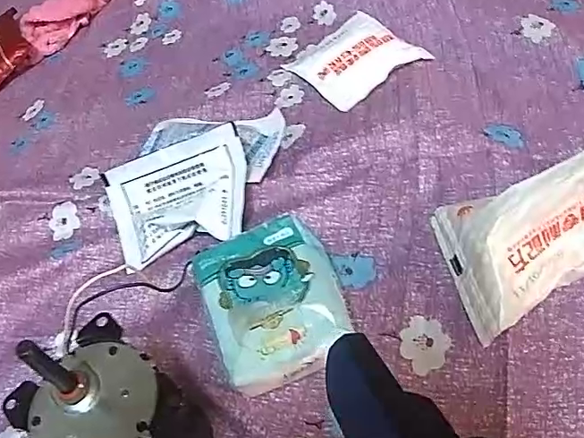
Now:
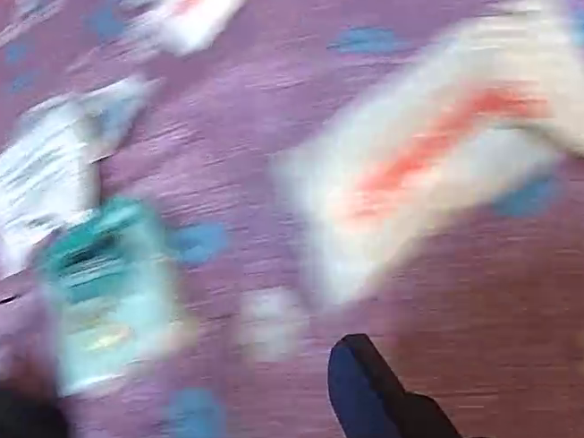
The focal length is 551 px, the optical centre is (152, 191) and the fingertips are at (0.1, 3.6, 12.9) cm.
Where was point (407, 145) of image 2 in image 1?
[550, 217]
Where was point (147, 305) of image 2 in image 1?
[315, 315]
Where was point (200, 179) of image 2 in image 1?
[354, 218]
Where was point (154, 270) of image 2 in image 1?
[321, 286]
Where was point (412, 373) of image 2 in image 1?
[543, 390]
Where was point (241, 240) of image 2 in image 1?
[395, 274]
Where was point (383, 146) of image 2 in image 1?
[532, 215]
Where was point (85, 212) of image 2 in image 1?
[231, 226]
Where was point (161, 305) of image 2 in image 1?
[329, 317]
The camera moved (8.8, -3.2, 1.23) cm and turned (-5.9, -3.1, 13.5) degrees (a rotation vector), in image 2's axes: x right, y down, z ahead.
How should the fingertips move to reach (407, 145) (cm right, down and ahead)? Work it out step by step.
In image 1: (550, 217)
Lens distortion: too large to triangulate
Depth ≈ 15.1 cm
Right of the camera ≈ 7.6 cm
Down from the camera ≈ -1.3 cm
Offset = (right, down, depth) - fingertips = (7.6, -1.3, 15.1) - (0.1, 3.6, 12.9) = (7.5, -4.9, 2.2) cm
Would closing now pinch that exact spot? no
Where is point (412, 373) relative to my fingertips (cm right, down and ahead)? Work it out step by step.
In image 1: (543, 390)
Lens distortion: too large to triangulate
Depth ≈ 14.2 cm
Right of the camera ≈ 7.6 cm
Down from the camera ≈ 5.3 cm
Offset = (right, down, depth) - fingertips = (7.6, 5.3, 14.2) - (0.1, 3.6, 12.9) = (7.5, 1.7, 1.3) cm
Would closing now pinch that exact spot? no
